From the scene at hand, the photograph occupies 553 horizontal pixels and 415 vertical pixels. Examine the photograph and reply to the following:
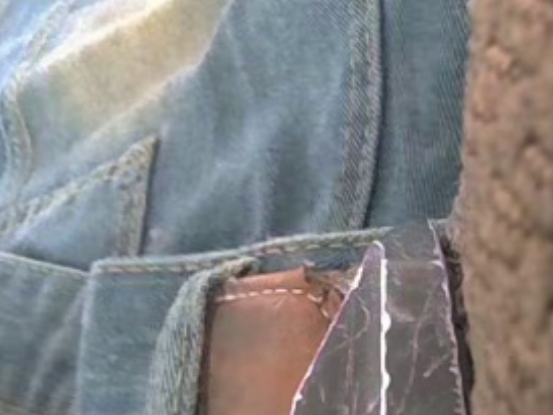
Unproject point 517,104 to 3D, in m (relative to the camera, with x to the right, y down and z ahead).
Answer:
(0.019, -0.008, 0.062)

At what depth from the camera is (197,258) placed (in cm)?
15.2

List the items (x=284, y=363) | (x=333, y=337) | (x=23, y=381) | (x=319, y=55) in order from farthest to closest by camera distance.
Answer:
(x=23, y=381) > (x=319, y=55) > (x=284, y=363) > (x=333, y=337)

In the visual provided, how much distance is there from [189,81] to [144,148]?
0.020 meters

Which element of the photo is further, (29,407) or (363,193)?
(29,407)

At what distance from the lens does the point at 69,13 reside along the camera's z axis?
0.997 feet

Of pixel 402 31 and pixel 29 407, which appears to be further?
pixel 29 407

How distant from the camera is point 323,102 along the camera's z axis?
15.4 cm

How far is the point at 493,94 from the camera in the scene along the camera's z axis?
6.8 cm

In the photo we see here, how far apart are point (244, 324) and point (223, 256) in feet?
0.090

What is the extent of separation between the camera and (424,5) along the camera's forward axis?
138mm

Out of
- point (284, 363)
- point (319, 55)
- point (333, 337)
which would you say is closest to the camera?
point (333, 337)

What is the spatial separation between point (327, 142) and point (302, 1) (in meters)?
0.034

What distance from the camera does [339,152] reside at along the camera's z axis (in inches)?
5.79

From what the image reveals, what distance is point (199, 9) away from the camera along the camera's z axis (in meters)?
0.211

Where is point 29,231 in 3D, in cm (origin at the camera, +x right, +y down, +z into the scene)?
(-6.4, 0.6, 22.3)

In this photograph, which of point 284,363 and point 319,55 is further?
point 319,55

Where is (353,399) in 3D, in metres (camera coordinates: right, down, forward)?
(0.006, 0.016, 0.066)

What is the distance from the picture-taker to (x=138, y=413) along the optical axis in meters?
0.148

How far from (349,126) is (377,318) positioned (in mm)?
80

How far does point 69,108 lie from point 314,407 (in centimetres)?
19.7

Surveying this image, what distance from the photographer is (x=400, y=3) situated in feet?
0.465

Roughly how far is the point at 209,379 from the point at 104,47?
0.147 meters
